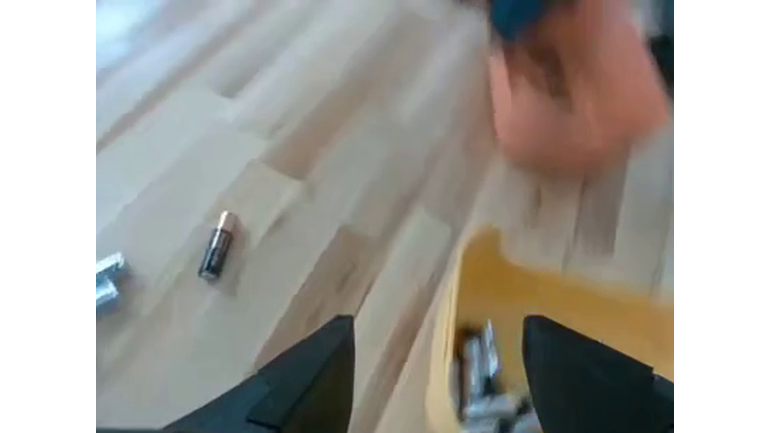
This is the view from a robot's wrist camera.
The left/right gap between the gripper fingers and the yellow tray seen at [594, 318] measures 13.7 centimeters to the right.
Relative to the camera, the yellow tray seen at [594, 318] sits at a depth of 35.9 centimeters.
